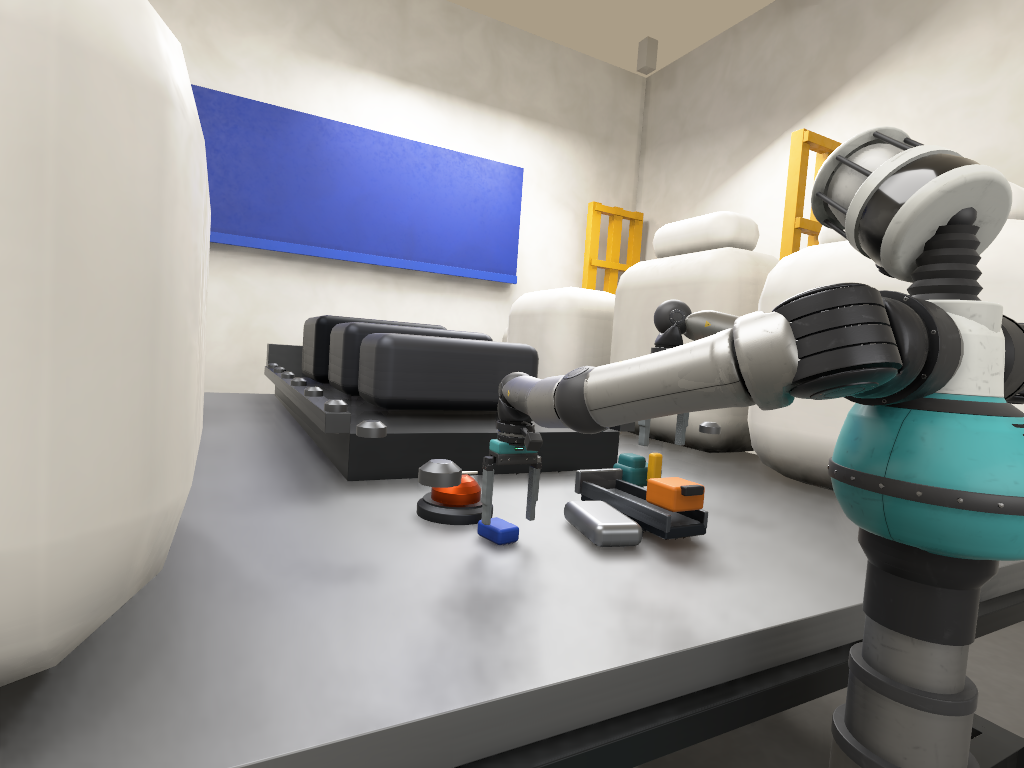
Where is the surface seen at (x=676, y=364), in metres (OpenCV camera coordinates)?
(0.181, -0.021, 0.604)

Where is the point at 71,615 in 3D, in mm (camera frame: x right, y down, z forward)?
(-360, 189, 450)

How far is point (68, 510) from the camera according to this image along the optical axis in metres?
0.424

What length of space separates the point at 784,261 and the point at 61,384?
1784 mm

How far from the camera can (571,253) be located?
5252mm

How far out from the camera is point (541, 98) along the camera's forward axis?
4.967 meters

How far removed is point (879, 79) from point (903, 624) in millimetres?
4143

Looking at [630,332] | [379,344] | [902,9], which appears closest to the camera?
[379,344]

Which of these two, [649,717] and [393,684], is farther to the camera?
[649,717]

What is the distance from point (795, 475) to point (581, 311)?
141.5 cm

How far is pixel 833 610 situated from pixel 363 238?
13.406 feet

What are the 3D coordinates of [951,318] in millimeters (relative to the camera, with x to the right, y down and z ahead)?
(442, -66, 553)

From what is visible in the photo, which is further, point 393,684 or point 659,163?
point 659,163

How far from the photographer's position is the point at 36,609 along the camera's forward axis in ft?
1.383

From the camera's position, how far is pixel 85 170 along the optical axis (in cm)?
41.5

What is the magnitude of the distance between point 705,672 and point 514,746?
0.890ft

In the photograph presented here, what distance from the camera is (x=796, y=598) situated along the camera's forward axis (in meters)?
0.843

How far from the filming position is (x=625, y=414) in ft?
2.179

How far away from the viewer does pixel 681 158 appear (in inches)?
197.89

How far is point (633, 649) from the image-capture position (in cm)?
66.0

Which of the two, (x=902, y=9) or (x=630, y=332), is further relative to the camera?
(x=902, y=9)

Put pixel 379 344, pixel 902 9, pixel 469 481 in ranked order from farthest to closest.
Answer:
pixel 902 9 > pixel 379 344 > pixel 469 481

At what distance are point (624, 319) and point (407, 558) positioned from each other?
1.795m
